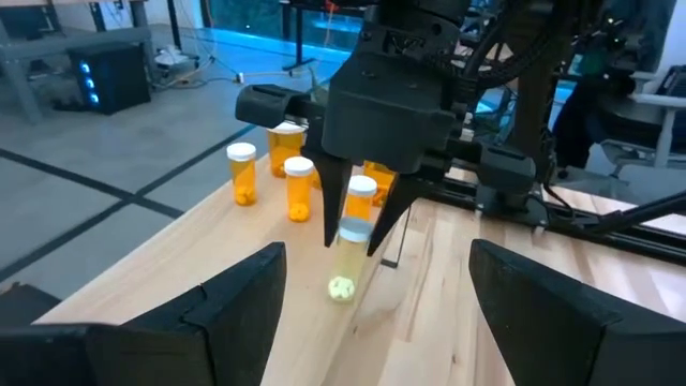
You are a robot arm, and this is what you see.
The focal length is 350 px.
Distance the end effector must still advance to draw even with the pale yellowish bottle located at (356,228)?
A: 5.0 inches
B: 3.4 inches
A: 5.0 inches

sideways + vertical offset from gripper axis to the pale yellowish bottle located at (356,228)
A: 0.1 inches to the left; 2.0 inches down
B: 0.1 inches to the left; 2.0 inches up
A: 0.1 inches to the left; 2.0 inches down

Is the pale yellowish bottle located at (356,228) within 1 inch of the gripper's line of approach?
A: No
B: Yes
A: No

